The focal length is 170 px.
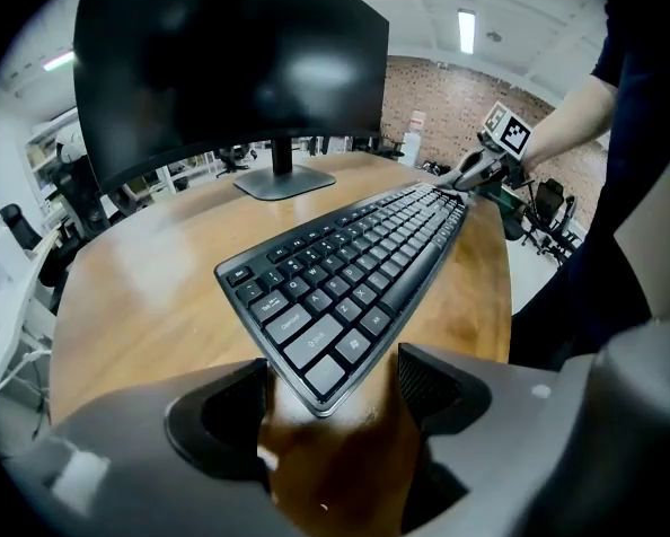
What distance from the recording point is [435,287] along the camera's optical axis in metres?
0.166

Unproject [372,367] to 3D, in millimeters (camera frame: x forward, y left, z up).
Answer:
(99, -24, -63)

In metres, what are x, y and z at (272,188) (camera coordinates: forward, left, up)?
(0.287, 0.116, 0.148)

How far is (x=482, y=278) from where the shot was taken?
183 millimetres

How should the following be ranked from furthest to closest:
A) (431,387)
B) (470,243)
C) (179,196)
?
(179,196) → (470,243) → (431,387)

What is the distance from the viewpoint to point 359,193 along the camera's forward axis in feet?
1.031

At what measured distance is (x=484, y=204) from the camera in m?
0.401

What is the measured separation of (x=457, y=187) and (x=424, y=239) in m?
0.228

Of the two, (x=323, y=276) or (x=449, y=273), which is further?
(x=449, y=273)

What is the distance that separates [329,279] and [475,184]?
367 millimetres

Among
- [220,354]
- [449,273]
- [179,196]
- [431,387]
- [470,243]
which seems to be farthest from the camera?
[179,196]

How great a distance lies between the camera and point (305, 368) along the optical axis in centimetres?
9.0

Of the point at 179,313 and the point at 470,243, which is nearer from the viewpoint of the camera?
the point at 179,313

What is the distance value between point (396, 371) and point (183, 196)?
1.530ft

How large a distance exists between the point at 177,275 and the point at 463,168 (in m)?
0.528

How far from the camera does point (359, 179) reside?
0.375m

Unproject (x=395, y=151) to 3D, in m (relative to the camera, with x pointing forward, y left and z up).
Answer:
(2.458, -1.031, 1.983)

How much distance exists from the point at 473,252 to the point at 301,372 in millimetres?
280

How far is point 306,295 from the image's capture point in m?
0.125

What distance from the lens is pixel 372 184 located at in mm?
360

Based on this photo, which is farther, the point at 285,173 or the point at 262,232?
the point at 285,173

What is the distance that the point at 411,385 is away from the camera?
0.293 ft

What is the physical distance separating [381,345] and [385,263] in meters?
0.076
